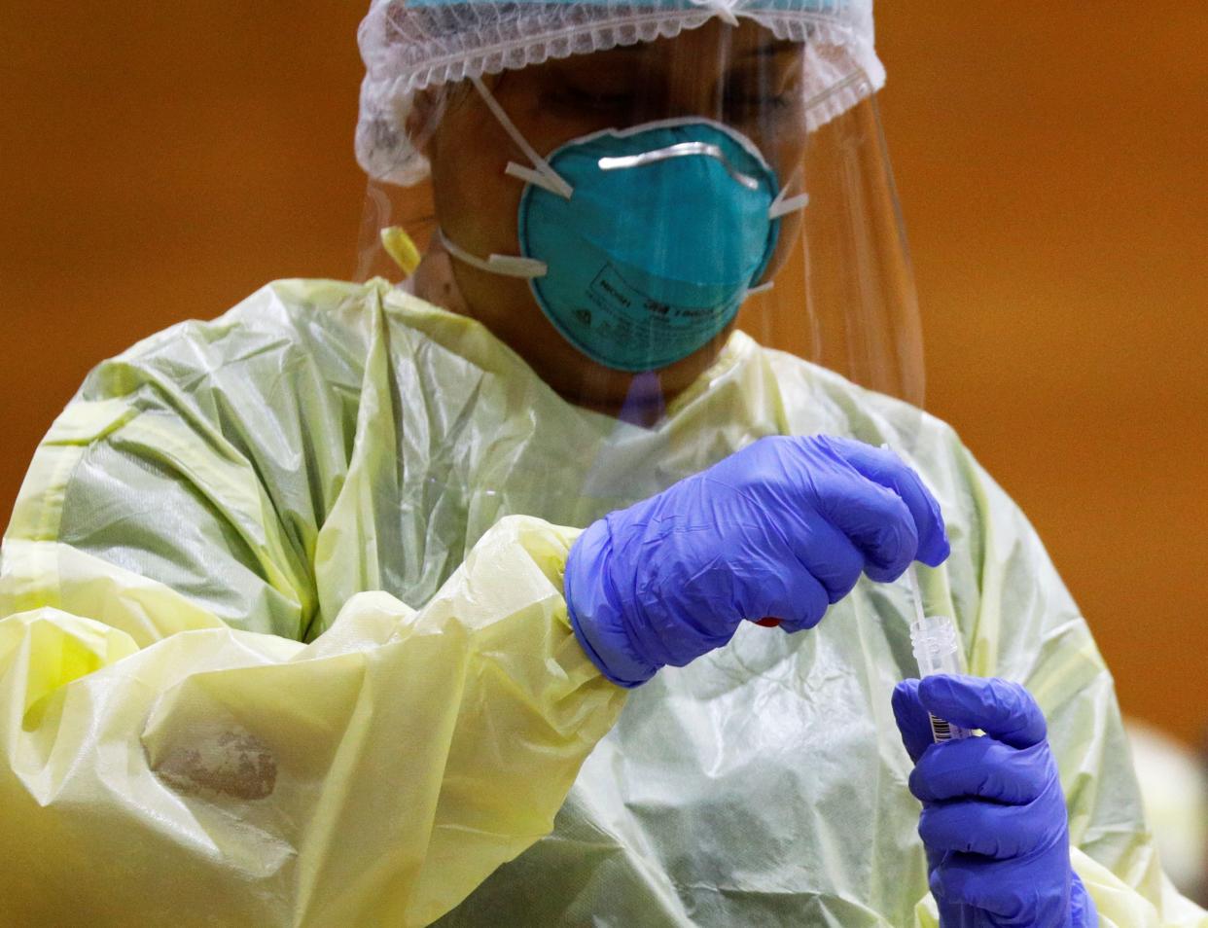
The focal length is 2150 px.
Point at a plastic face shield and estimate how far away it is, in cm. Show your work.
Position in the image: (634, 92)
Endpoints: (373, 184), (905, 242)
Apparent span = √((905 − 373)² + (242 − 184)²) = 535 px
Real span ≈ 24.5 cm
Depth = focal length × real span ÷ apparent span = 2150 × 24.5 ÷ 535 = 98.5 cm
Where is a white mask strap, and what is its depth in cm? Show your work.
Position in the image: (522, 144)
Endpoints: (472, 78), (563, 198)
Apparent span = √((563 − 472)² + (198 − 78)²) = 151 px
Real span ≈ 6.7 cm
Depth = focal length × real span ÷ apparent span = 2150 × 6.7 ÷ 151 = 95.4 cm
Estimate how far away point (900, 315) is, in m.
1.010
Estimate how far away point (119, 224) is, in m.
1.290
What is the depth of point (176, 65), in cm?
126.9
